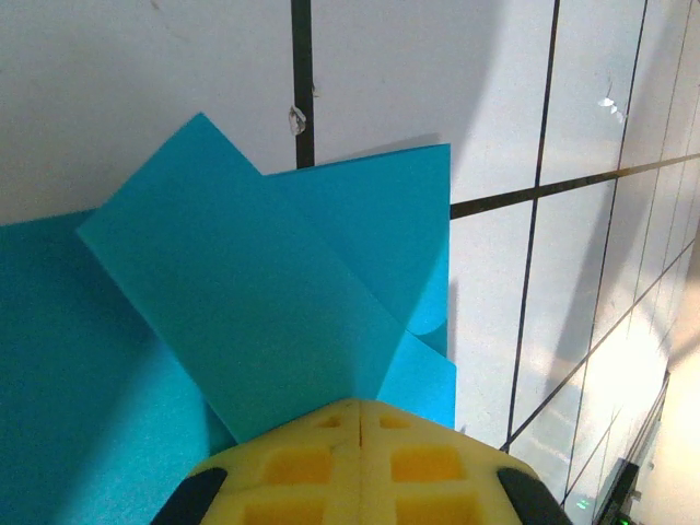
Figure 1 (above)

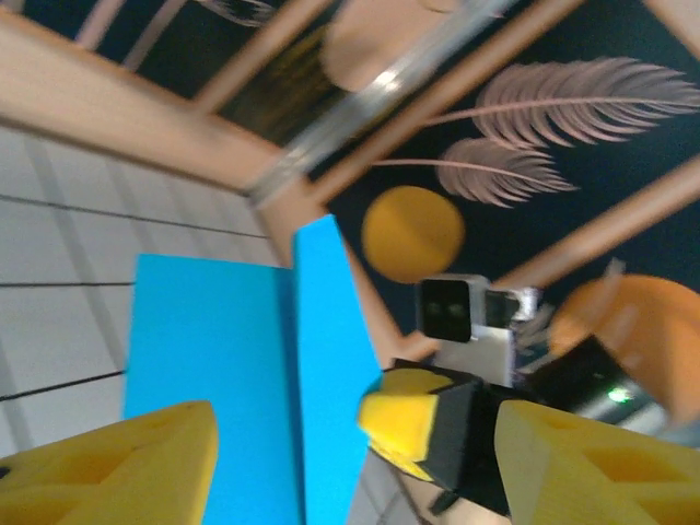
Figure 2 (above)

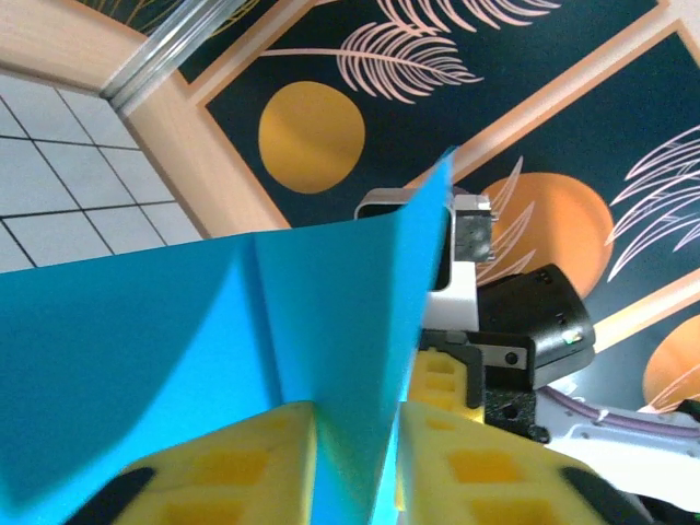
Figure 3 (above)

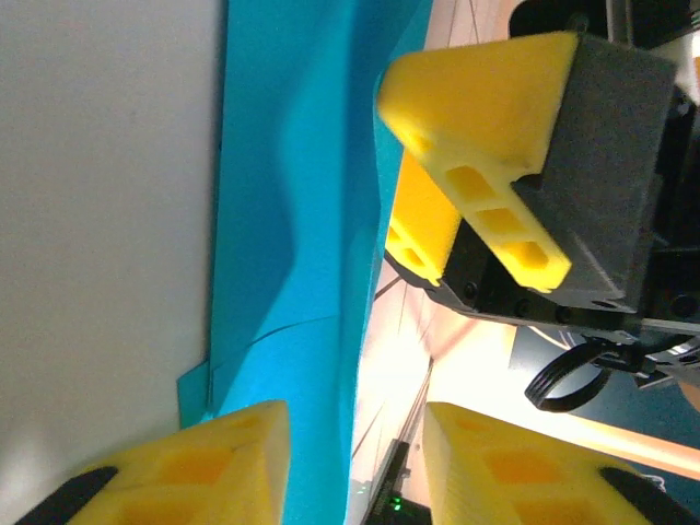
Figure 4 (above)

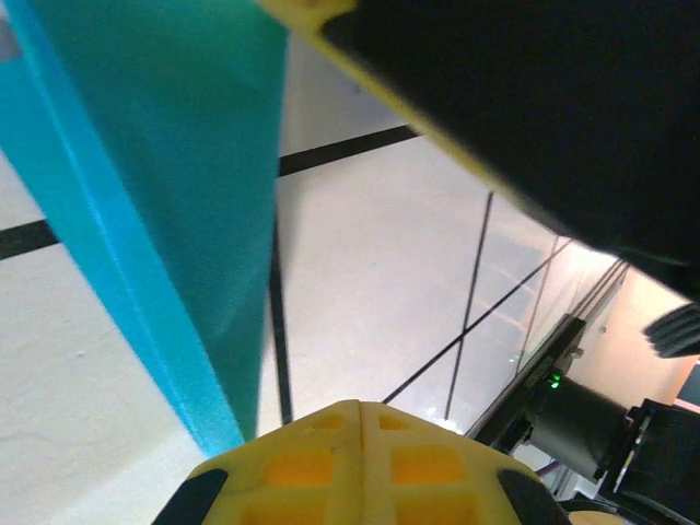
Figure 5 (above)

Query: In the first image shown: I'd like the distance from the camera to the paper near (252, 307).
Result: 2.7 inches
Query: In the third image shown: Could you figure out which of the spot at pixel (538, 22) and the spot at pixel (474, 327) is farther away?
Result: the spot at pixel (538, 22)
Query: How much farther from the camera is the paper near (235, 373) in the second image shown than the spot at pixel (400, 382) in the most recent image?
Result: 1.1 inches
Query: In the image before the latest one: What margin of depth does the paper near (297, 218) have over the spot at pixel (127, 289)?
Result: 1.2 inches
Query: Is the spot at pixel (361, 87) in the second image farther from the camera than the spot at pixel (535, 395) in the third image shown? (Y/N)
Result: Y
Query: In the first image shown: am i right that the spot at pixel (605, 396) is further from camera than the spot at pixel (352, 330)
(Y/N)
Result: Y
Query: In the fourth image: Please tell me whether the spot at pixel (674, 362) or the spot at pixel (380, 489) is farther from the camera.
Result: the spot at pixel (380, 489)
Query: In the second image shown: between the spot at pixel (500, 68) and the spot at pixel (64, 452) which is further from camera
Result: the spot at pixel (500, 68)
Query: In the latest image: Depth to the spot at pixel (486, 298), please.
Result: 7.9 inches
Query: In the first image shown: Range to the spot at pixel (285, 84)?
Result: 2.7 inches
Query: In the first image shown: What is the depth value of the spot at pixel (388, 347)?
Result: 3.7 inches
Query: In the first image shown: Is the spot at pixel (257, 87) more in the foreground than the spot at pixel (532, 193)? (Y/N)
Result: Y
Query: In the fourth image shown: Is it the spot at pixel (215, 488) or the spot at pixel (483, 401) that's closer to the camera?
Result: the spot at pixel (215, 488)
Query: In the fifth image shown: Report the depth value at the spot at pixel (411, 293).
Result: 5.7 inches
